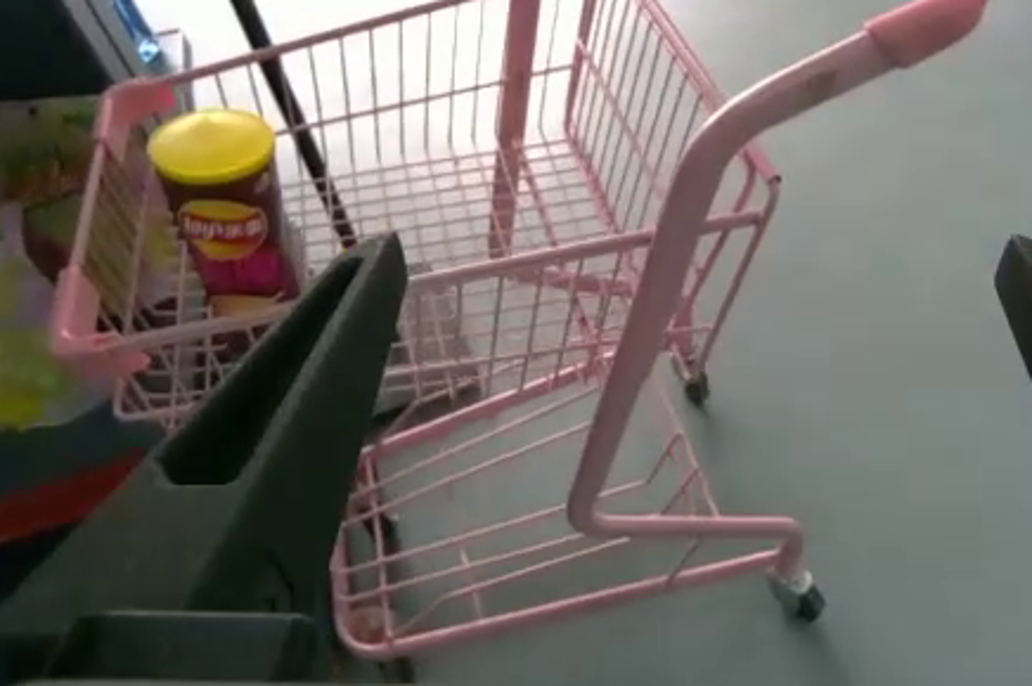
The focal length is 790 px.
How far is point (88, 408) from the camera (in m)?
0.693
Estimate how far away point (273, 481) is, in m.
0.080
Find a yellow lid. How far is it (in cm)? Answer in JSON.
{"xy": [211, 145], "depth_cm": 46.8}
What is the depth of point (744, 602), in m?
1.083
